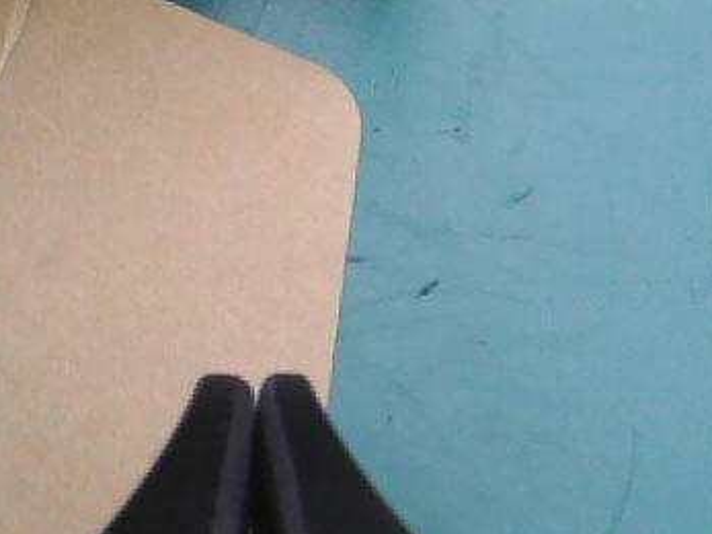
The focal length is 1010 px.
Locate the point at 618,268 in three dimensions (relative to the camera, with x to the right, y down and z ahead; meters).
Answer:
(0.063, 0.000, 0.254)

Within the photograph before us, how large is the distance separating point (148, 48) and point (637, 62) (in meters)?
0.127

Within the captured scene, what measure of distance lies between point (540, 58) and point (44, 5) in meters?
0.133

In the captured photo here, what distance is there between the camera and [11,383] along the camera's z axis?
0.775 ft

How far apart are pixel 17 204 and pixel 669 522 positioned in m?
0.169

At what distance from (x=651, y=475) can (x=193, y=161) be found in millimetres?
129

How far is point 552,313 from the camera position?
0.250 metres

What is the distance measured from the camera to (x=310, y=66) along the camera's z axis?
26.3 centimetres

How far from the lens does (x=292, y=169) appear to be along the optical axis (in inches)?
10.04

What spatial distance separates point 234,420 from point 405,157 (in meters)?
0.161

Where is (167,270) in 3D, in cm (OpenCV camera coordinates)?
(-4.6, 0.1, 24.6)

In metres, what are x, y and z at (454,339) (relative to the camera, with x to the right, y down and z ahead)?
(0.023, 0.017, 0.247)

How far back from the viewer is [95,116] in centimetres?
25.5

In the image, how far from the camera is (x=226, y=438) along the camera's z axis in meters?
0.101

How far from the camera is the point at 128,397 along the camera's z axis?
0.237 metres

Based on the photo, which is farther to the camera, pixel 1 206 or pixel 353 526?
pixel 1 206

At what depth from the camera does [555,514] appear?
239mm

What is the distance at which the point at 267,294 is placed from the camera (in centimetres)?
24.6

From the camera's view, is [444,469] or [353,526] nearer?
[353,526]

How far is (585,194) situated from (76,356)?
0.428 ft
